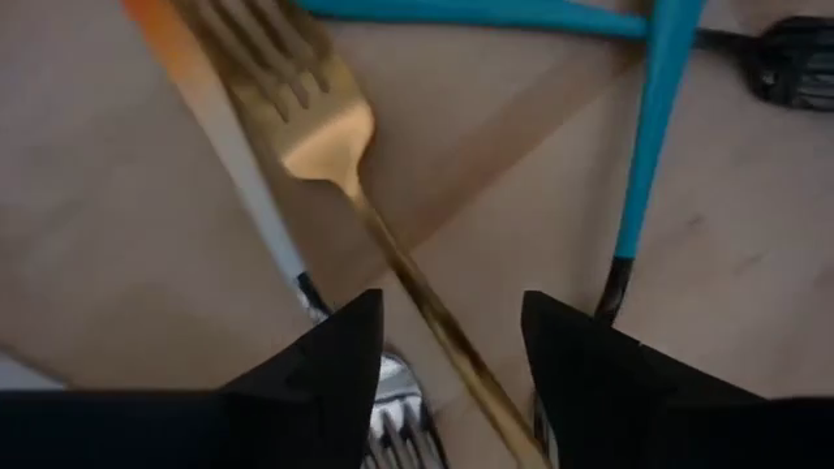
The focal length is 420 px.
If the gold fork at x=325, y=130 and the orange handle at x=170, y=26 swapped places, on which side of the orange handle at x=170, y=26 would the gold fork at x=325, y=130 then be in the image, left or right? Left
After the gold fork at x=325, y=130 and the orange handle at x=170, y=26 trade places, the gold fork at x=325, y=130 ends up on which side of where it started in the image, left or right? Left
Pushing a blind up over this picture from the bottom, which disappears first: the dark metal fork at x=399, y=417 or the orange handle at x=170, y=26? The dark metal fork
